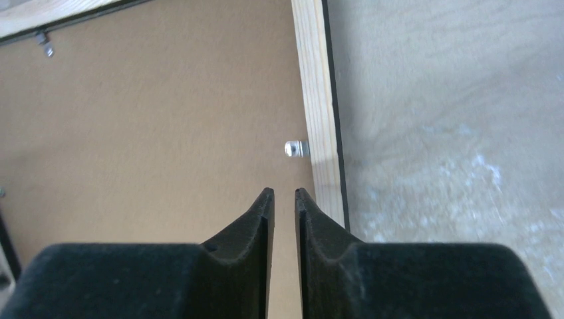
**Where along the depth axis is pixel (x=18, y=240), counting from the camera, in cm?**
28.5 cm.

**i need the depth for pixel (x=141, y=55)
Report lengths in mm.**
194 mm.

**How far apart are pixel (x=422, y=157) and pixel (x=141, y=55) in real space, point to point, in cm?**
19.1 cm.

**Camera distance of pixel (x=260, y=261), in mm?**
77 mm.

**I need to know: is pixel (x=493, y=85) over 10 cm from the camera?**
Yep.

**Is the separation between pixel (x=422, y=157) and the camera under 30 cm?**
Yep.

